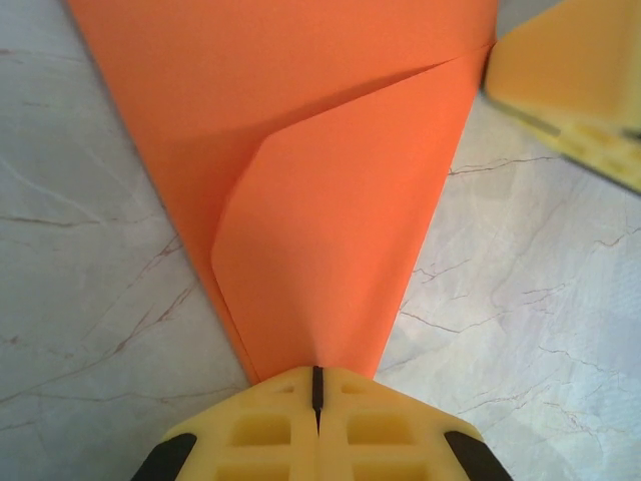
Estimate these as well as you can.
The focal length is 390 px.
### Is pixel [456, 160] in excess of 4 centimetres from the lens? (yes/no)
yes

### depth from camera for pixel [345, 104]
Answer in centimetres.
8.2

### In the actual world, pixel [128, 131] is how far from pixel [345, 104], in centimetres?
4.2

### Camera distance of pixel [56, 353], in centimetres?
6.3

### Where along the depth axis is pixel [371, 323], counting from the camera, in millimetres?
99

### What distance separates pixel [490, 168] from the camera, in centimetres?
11.6

